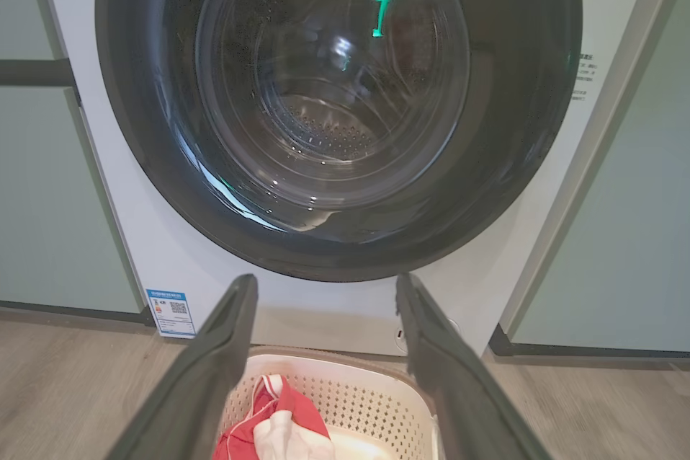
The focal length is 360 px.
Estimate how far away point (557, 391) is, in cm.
64.8
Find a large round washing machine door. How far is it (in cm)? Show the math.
Location: (166, 172)
Endpoints: (124, 137), (555, 137)
Size in the image = 555 - 124 = 431 px
Physical size ≈ 47.3 cm
Distance from the camera = focal length * physical size / size in the image = 360 * 47.3 / 431 = 39.5 cm
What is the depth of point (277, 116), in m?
0.447
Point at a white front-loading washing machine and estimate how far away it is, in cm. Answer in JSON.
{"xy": [152, 231], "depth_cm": 52.8}
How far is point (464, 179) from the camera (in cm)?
41.5
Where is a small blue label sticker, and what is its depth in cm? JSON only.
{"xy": [169, 313], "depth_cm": 63.0}
